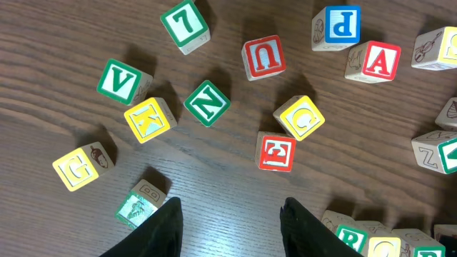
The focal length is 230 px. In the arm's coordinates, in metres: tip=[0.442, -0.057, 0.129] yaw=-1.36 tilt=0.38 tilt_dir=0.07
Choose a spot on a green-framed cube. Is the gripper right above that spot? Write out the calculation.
Green-framed cube: pixel (207, 103)
Spot straight below the gripper: (222, 151)
Gap right in the picture ≈ -0.013 m
Gap up in the picture ≈ 0.046 m
Picture right, in the arm's axes = (cos(yaw), sin(yaw)) = (cos(-1.36), sin(-1.36)) = (0.209, -0.978)
Picture up, in the arm's axes = (-sin(yaw), cos(yaw)) = (0.978, 0.209)
Move = gap right × picture right + gap up × picture up = -0.013 × (0.209, -0.978) + 0.046 × (0.978, 0.209) = (0.042, 0.022) m
New position = tip + move = (0.442, -0.057) + (0.042, 0.022) = (0.484, -0.035) m
Length of the move = √(0.042² + 0.022²) = 0.047 m
Lined up (within 0.02 m)? 0.047 ≥ 0.02, so no
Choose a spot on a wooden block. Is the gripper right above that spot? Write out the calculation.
Wooden block: pixel (262, 54)
Spot straight below the gripper: (222, 151)
Gap right in the picture ≈ 0.033 m
Gap up in the picture ≈ 0.086 m
Picture right, in the arm's axes = (cos(yaw), sin(yaw)) = (cos(-1.36), sin(-1.36)) = (0.209, -0.978)
Picture up, in the arm's axes = (-sin(yaw), cos(yaw)) = (0.978, 0.209)
Move = gap right × picture right + gap up × picture up = 0.033 × (0.209, -0.978) + 0.086 × (0.978, 0.209) = (0.091, -0.014) m
New position = tip + move = (0.442, -0.057) + (0.091, -0.014) = (0.533, -0.071) m
Length of the move = √(0.091² + (-0.014)²) = 0.092 m
Lined up (within 0.02 m)? 0.092 ≥ 0.02, so no
